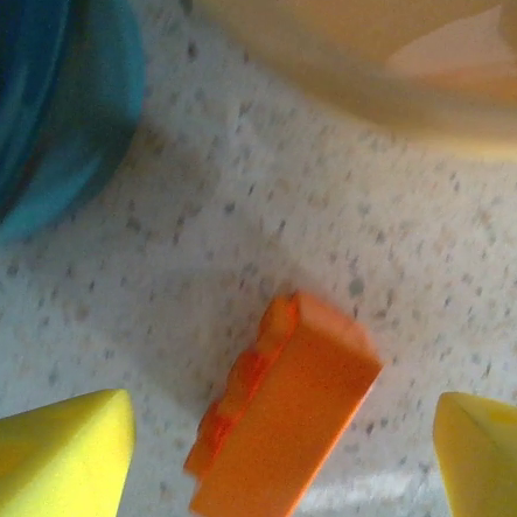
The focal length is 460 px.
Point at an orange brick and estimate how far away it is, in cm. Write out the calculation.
Position in the image: (295, 389)
Endpoints: (226, 387), (329, 450)
Apparent size = √((329 − 226)² + (450 − 387)²) = 121 px
Real size ≈ 2.6 cm
Distance = focal length × real size ÷ apparent size = 460 × 2.6 ÷ 121 = 9.9 cm
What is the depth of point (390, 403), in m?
0.123
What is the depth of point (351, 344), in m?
0.093
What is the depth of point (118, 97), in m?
0.108
